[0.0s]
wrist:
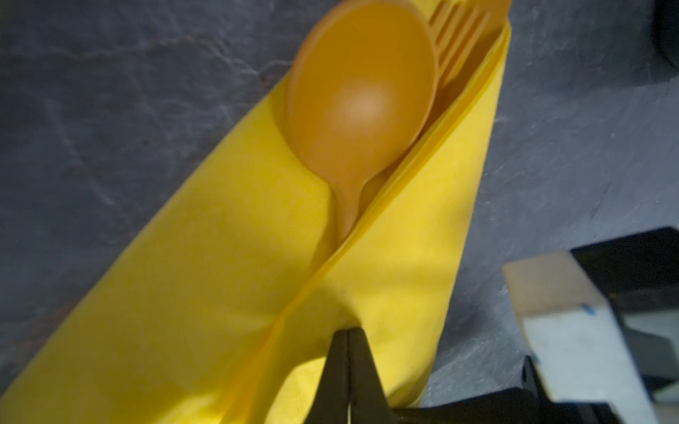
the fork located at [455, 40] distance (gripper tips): 0.11m.
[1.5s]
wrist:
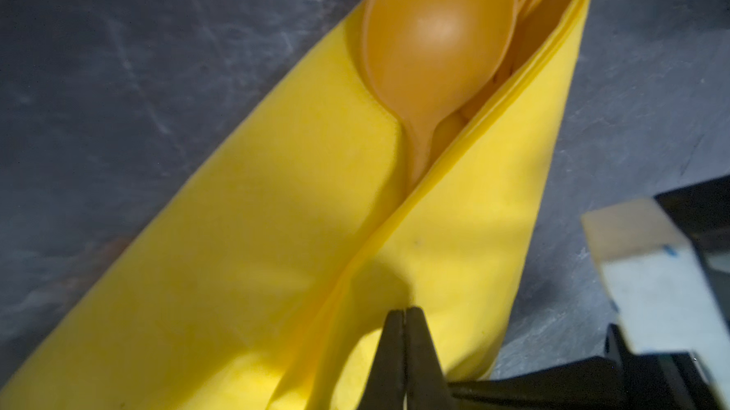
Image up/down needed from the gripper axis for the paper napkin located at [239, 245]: Up.
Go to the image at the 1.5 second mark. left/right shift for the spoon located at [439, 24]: Right by 0.01m.
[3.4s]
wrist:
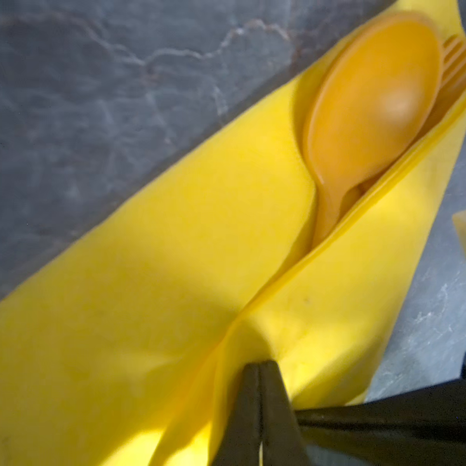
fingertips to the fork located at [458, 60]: 0.12m.
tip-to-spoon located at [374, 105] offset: Right by 0.04m, up by 0.08m, forward by 0.02m.
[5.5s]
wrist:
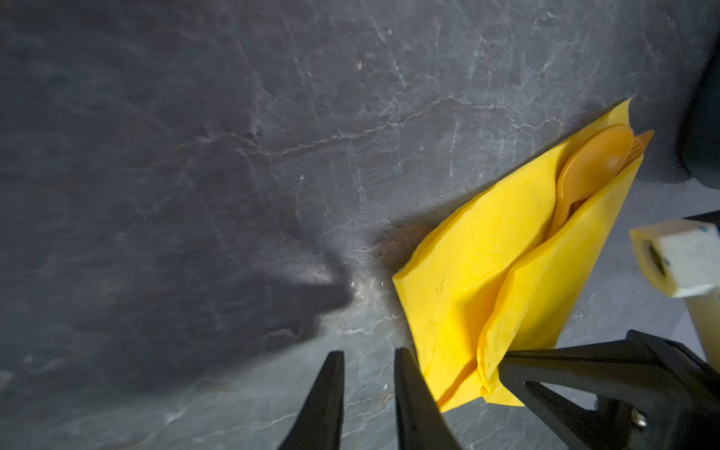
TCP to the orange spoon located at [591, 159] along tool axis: 0.08m.
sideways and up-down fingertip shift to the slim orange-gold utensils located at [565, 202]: Right by 0.12m, up by 0.03m.
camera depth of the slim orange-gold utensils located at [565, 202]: 0.15m.
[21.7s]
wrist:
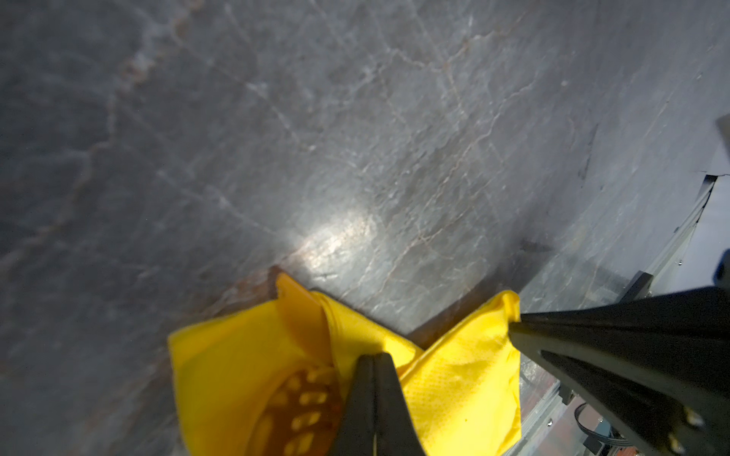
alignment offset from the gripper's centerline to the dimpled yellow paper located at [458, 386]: Right by 0.04m, down by 0.03m.
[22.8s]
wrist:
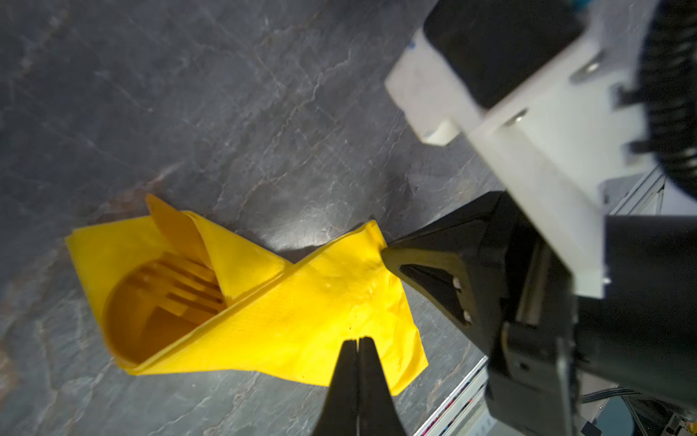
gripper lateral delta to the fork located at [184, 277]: Left by 0.08m.
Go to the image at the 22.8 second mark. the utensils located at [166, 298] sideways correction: Left by 0.08m.
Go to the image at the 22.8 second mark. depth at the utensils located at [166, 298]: 0.11m.
